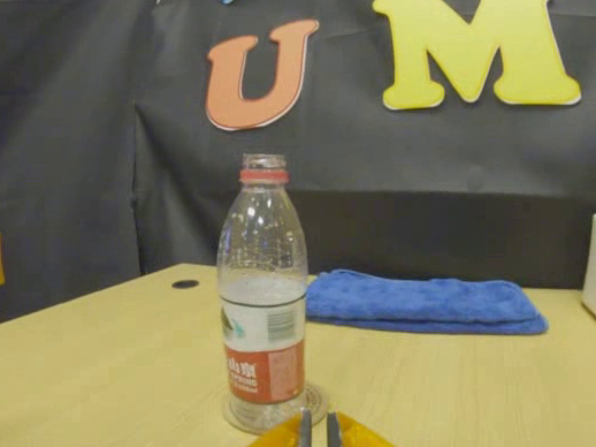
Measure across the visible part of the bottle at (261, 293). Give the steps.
Physical span ≈ 5.9 cm
Edge pixels: (220, 298), (306, 289)
Span in pixels = √((306 - 220)² + (298 - 289)²) = 86 px
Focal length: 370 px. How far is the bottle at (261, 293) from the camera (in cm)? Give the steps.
Depth = focal length × physical span / span in pixels = 370 × 5.9 / 86 = 25.4 cm
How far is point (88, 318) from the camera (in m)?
0.53
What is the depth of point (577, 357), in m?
0.34
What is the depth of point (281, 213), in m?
0.24
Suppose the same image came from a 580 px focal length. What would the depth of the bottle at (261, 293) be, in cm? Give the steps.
Depth = focal length × physical span / span in pixels = 580 × 5.9 / 86 = 39.8 cm
